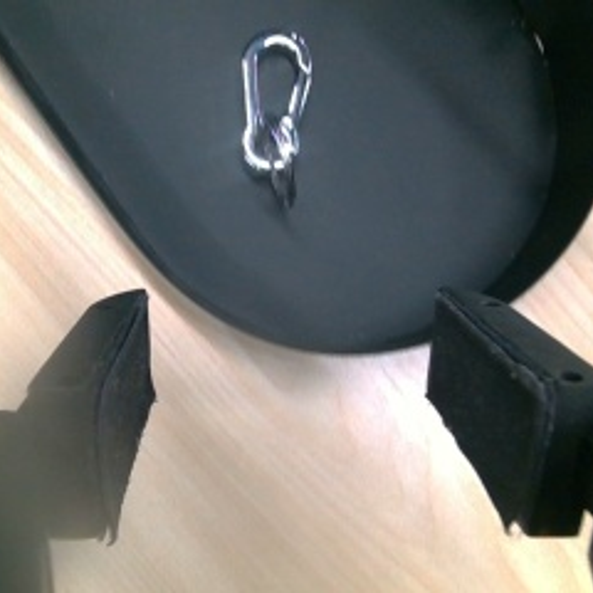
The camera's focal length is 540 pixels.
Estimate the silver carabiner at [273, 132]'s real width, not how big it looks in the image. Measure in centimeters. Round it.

2 cm.

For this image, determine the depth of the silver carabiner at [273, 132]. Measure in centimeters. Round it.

18 cm.

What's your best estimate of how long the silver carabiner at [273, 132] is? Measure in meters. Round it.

0.06 m.

